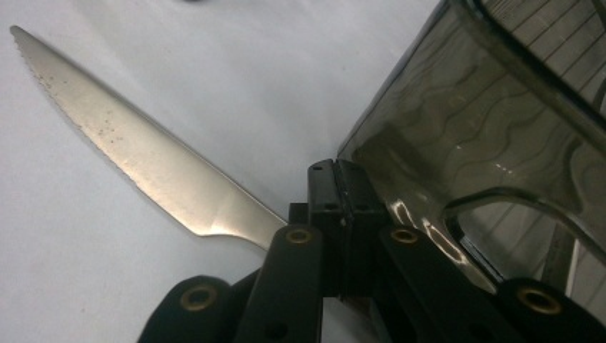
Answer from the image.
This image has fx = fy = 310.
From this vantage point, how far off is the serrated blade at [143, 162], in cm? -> 10.6 centimeters
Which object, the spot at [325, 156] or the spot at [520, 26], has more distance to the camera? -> The spot at [520, 26]
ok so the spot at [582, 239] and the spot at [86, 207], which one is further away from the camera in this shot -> The spot at [86, 207]
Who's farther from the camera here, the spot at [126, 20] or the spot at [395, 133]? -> The spot at [126, 20]
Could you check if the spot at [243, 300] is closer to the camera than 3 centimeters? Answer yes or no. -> No
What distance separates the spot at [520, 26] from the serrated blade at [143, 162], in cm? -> 18.1 centimeters
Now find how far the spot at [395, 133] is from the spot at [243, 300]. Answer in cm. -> 5.1 centimeters
